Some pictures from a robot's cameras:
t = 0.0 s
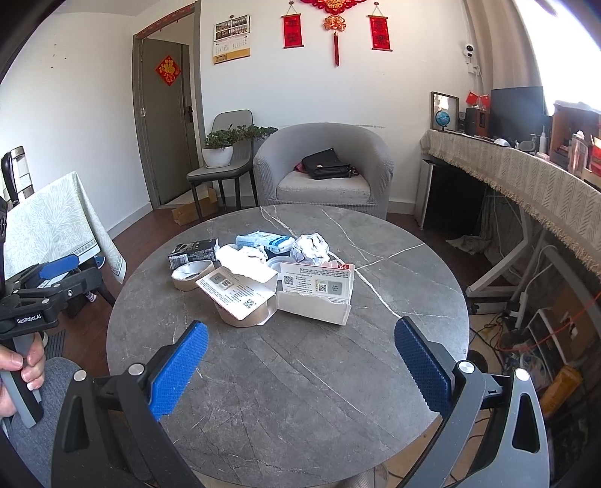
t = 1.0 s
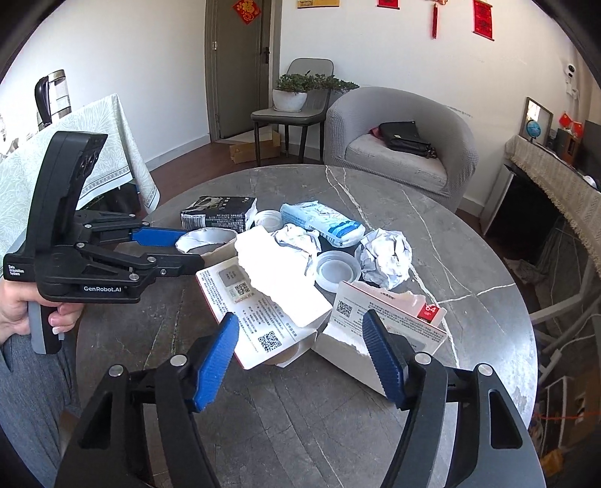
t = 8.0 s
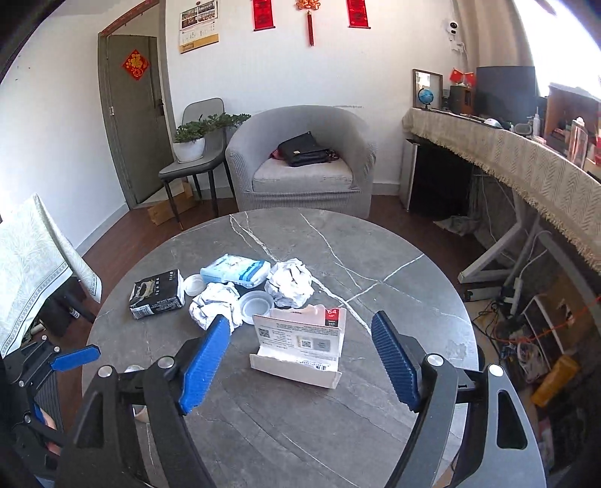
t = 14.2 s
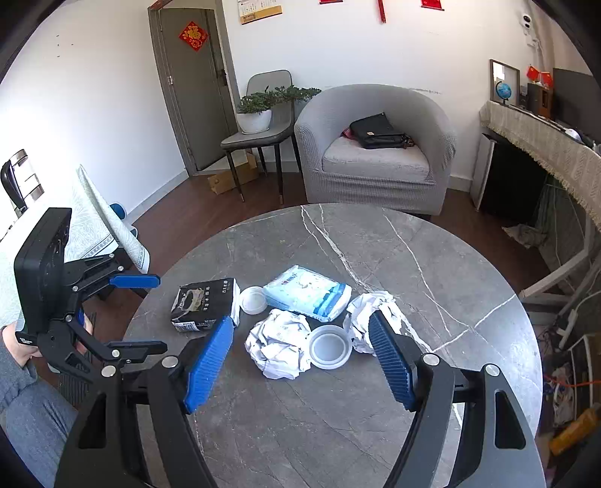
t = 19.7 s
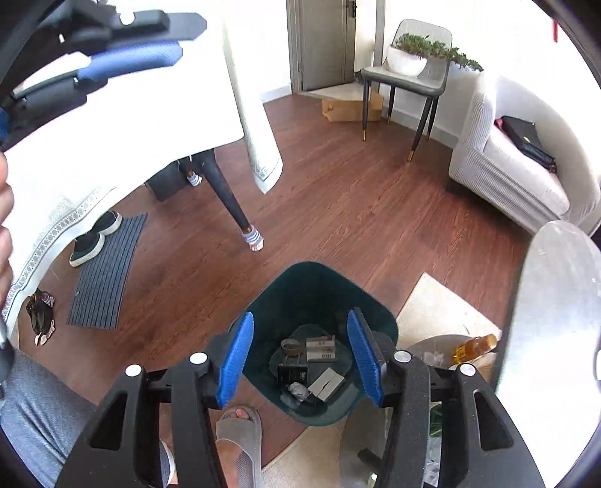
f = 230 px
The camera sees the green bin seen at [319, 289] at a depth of 456 mm.
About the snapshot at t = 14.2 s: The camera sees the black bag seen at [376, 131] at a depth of 1019 mm.
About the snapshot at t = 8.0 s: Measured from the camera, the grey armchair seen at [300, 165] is 1149 mm away.
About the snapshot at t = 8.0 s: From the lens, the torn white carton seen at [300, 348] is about 186 mm away.
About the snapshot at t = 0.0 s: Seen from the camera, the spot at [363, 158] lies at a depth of 1211 mm.
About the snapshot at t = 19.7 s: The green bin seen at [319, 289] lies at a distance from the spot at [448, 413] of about 404 mm.
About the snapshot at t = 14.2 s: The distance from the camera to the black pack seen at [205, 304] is 217 mm.
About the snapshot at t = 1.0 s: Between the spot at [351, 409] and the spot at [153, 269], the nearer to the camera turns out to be the spot at [351, 409].
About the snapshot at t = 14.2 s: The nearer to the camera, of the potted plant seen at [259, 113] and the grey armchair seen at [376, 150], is the grey armchair.
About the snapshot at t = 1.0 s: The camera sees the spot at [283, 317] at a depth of 135 mm.
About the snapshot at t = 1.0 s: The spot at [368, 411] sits 116 mm from the camera.
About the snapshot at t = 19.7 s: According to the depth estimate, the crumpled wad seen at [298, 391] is 470 mm from the camera.
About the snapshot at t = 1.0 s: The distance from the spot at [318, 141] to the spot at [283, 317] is 1733 mm.
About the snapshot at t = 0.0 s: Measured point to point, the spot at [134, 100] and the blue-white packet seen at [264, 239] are 2527 mm apart.
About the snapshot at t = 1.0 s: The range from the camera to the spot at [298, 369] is 138 mm.
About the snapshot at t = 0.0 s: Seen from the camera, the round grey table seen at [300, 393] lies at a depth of 163 mm.
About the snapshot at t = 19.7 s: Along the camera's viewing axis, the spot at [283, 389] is 490 mm out.
